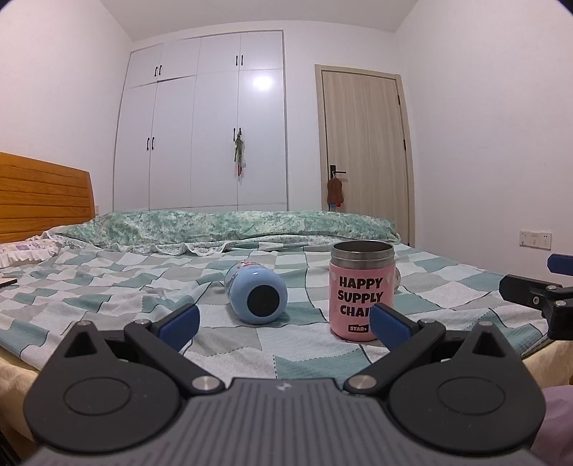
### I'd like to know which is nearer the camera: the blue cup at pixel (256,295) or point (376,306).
Point (376,306), I think.

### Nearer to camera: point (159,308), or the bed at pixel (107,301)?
Closer: point (159,308)

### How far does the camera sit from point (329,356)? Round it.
I'd estimate 10 inches.

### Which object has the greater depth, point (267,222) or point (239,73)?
Looks like point (239,73).

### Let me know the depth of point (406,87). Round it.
Roughly 88 inches from the viewpoint.

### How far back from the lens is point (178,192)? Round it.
88 inches, roughly.

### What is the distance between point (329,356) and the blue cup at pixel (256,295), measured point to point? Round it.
It's about 5 inches.

